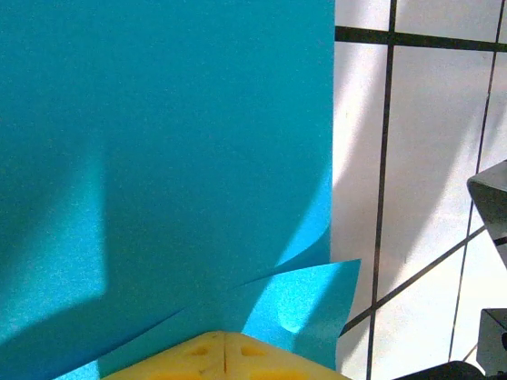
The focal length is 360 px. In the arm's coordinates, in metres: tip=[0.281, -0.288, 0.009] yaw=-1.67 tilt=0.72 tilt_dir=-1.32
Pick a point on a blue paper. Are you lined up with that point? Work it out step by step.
Blue paper: at (128, 156)
Going straight down, the gripper lands at: (219, 350)
Gap right in the image ≈ -0.022 m
Gap up in the image ≈ 0.051 m
Image right, in the arm's axes = (cos(yaw), sin(yaw)) = (cos(-1.67), sin(-1.67)) = (-0.099, -0.995)
Image up, in the arm's axes = (-sin(yaw), cos(yaw)) = (0.995, -0.099)
Move = gap right * image right + gap up * image up = -0.022 * (-0.099, -0.995) + 0.051 * (0.995, -0.099) = (0.053, 0.017) m
Target = tip + move = (0.281, -0.288) + (0.053, 0.017) = (0.334, -0.271) m
Length of the move = sqrt(0.053^2 + 0.017^2) = 0.056 m
Lined up (within 0.02 m)? 0.056 >= 0.02, so no
